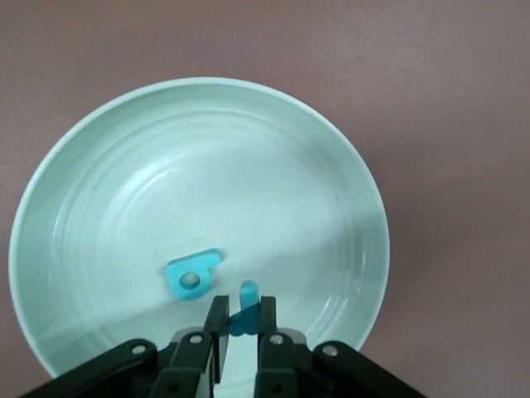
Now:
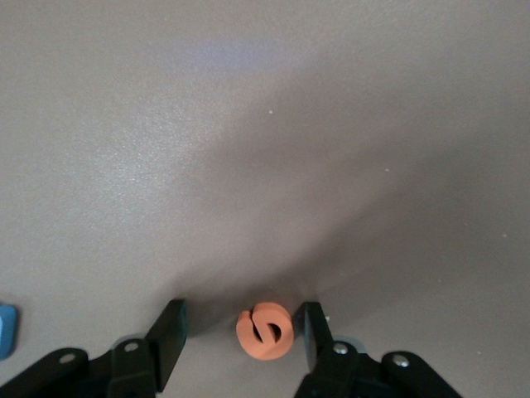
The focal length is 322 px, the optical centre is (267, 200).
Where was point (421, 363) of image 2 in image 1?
on the gripper
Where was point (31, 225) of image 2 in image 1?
out of view
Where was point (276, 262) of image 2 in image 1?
out of view
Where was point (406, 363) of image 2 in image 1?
on the gripper
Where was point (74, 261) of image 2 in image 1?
out of view
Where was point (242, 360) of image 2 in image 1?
out of view
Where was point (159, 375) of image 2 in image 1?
on the gripper
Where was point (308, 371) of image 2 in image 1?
on the gripper
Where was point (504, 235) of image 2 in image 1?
out of view
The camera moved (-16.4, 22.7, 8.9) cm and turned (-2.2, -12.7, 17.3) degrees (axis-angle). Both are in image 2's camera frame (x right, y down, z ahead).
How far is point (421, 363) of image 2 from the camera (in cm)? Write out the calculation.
Match in image 1: it moves with the camera, so can't triangulate
Estimated depth ≈ 10.3 cm
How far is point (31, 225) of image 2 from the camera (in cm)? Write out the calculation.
Match in image 1: out of view, so can't triangulate
Estimated depth ≈ 14.8 cm
